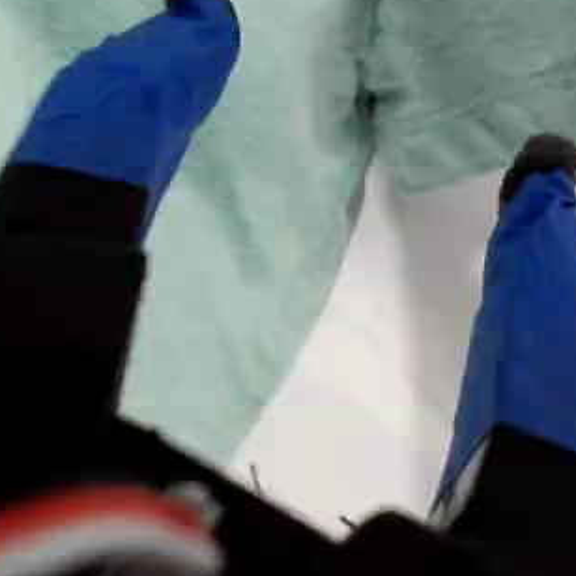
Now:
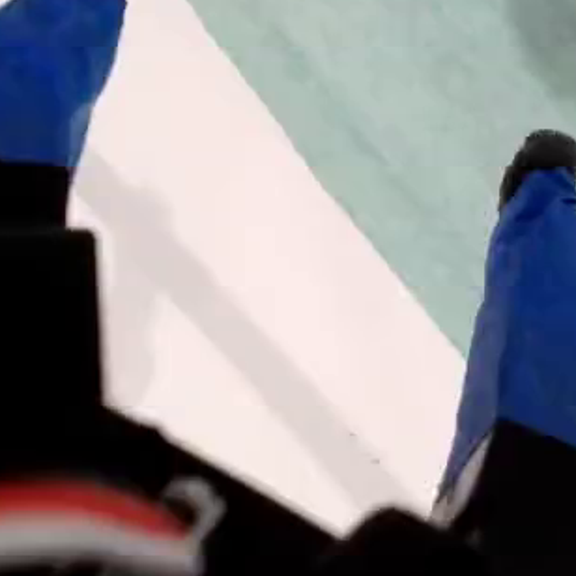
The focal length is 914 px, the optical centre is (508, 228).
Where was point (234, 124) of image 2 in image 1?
out of view
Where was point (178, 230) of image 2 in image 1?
out of view
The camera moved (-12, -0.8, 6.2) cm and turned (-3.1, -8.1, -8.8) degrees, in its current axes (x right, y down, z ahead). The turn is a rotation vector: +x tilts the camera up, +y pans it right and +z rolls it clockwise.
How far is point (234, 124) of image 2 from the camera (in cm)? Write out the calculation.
In image 1: out of view, so can't triangulate
Estimated depth ≈ 33.7 cm
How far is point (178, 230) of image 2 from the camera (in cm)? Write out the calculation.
In image 1: out of view, so can't triangulate
Estimated depth ≈ 37.1 cm
